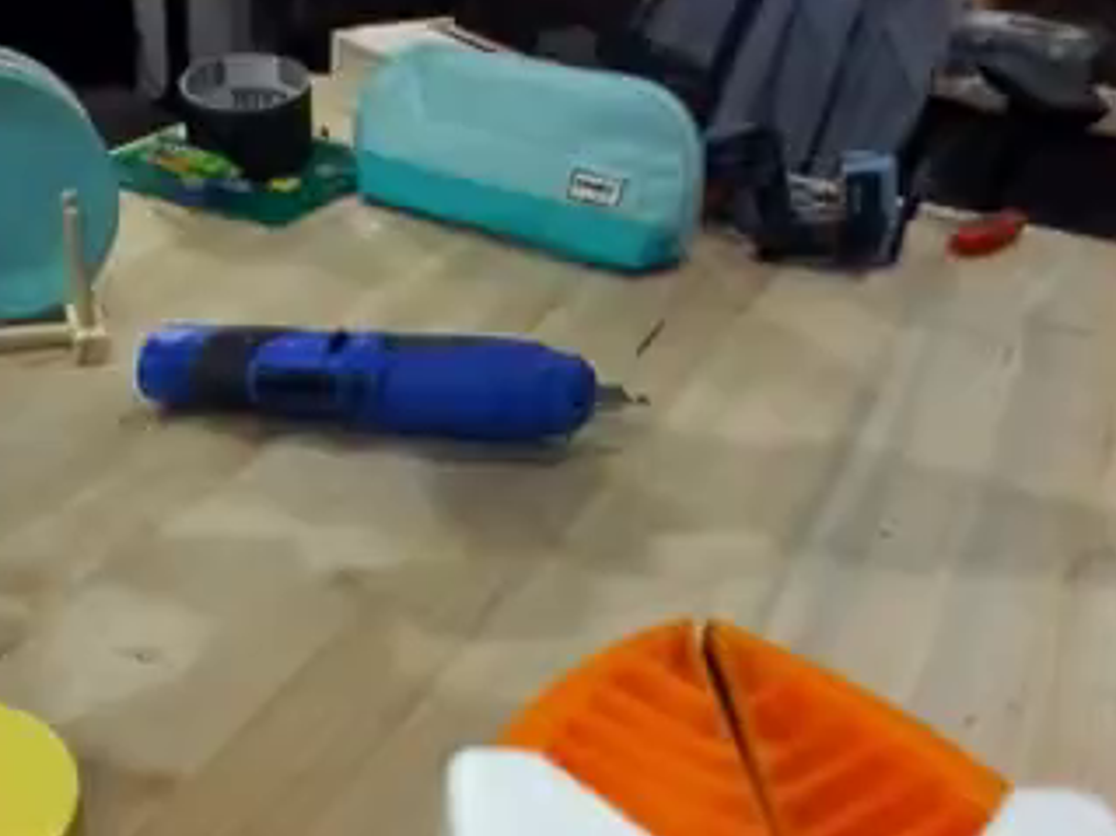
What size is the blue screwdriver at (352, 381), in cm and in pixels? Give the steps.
Real span ≈ 20.8 cm
Edge pixels: (134, 368), (602, 397)
Span in the image = √((602 - 134)² + (397 - 368)²) = 469 px
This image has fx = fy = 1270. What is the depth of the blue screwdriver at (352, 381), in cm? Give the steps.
Depth = focal length × real span / span in the image = 1270 × 20.8 / 469 = 56.3 cm
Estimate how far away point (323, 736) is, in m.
0.417
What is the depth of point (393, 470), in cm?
55.8
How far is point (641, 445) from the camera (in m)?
0.589
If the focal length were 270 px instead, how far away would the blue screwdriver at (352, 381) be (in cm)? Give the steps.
Depth = focal length × real span / span in the image = 270 × 20.8 / 469 = 12.0 cm
